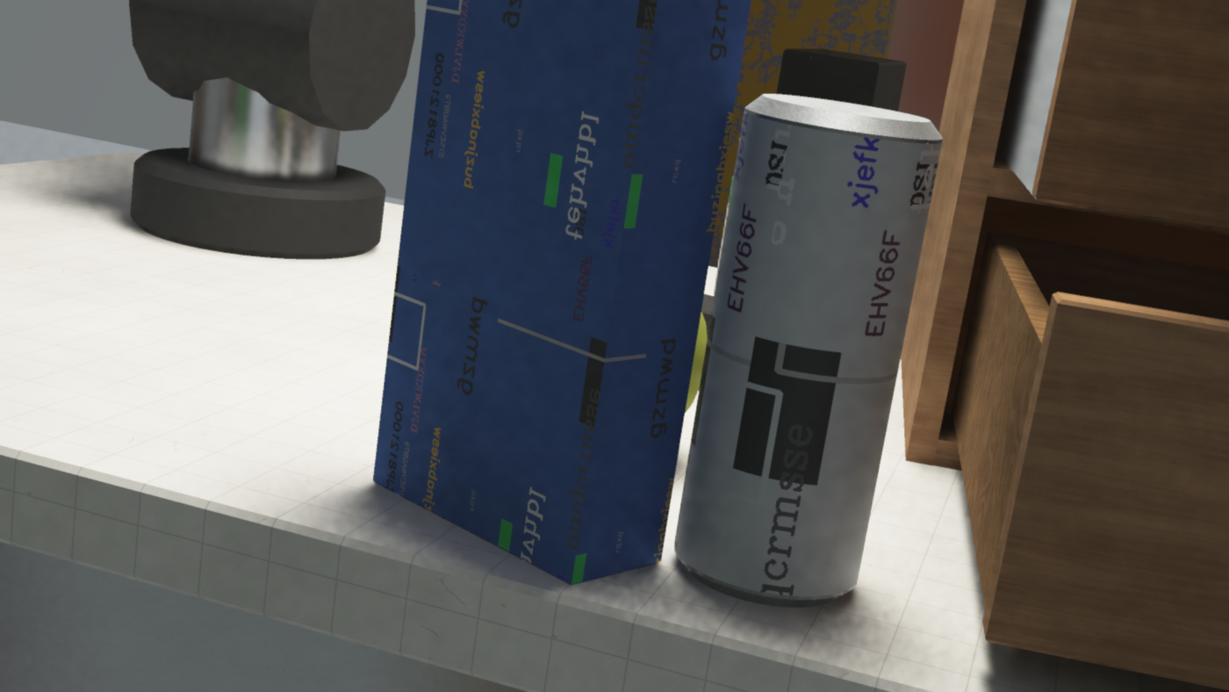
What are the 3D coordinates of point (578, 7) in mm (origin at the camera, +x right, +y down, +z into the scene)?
(-9, -87, 398)

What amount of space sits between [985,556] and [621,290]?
0.131m

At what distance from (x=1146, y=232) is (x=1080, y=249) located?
198mm

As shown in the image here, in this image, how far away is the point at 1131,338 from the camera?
36.8cm

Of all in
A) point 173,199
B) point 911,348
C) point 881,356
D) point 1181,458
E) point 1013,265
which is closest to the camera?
point 1181,458

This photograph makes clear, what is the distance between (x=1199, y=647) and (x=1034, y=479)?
58 millimetres

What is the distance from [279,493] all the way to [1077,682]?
8.95 inches

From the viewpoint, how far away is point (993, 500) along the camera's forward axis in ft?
1.442

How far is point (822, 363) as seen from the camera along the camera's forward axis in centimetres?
40.2

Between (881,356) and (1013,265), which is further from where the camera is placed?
(1013,265)

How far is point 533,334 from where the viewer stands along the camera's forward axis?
1.372 ft

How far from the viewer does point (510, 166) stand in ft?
1.377

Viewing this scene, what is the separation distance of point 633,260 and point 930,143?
8.2cm

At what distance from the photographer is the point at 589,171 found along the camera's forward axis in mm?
399

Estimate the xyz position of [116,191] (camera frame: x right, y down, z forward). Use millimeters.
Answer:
(-283, -88, 882)

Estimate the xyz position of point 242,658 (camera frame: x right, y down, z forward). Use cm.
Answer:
(-46.2, 38.8, 192.8)

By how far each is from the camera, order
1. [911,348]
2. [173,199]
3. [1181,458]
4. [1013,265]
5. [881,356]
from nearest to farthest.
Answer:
[1181,458] → [881,356] → [1013,265] → [911,348] → [173,199]

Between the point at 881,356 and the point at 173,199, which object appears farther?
the point at 173,199

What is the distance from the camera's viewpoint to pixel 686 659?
0.400 m

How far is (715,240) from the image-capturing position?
12.351ft

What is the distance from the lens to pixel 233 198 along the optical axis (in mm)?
754

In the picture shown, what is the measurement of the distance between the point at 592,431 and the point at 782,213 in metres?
0.075
